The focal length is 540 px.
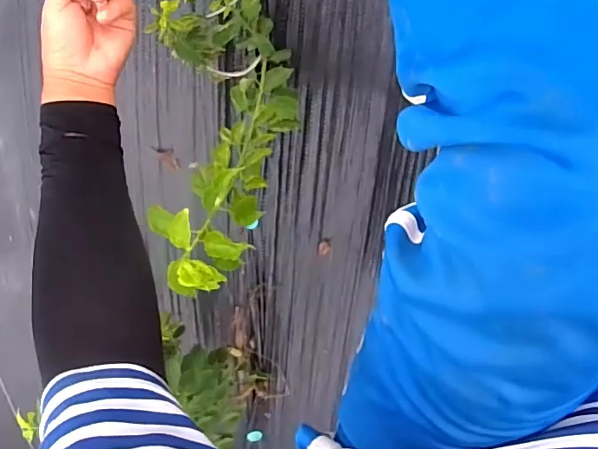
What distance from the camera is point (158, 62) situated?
641 mm

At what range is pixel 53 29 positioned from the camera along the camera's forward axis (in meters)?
0.37

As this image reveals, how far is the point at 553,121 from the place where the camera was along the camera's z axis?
0.509 feet

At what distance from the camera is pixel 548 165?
15.6cm

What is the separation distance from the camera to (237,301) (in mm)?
818

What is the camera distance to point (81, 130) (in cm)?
38.4

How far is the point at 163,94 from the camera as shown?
65.9 centimetres

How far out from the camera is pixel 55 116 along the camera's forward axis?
384 millimetres
